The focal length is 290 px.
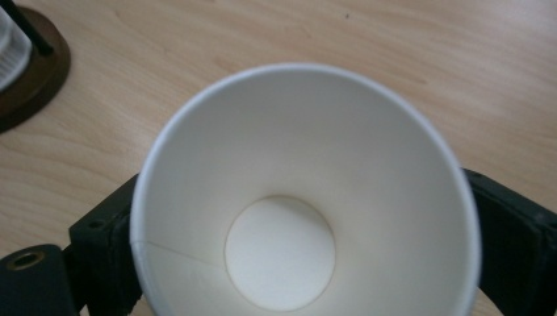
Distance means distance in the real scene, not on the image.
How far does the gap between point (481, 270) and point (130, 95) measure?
0.644 ft

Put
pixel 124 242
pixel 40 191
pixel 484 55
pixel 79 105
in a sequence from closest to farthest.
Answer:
pixel 124 242 → pixel 40 191 → pixel 79 105 → pixel 484 55

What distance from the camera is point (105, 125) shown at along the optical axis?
0.173 m

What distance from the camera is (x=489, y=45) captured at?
22.7 cm

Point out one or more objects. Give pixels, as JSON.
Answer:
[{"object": "single white cup", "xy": [302, 198]}]

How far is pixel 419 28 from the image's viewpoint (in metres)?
0.230

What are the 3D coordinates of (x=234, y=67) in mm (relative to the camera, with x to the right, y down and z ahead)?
(-30, -63, 199)

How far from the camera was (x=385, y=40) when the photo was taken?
0.222 metres

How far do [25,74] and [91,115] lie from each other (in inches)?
1.74

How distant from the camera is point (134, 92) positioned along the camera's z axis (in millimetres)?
185

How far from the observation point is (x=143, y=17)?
0.704 ft

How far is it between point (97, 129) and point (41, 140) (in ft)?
0.102

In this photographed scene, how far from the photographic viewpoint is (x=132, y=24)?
0.211 metres

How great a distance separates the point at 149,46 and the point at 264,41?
8.3cm

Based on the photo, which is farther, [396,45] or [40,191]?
[396,45]

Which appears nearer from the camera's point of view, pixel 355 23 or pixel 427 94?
pixel 427 94

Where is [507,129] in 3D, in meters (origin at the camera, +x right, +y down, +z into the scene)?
(0.155, -0.019, 0.191)

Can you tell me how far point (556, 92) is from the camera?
20.9 cm
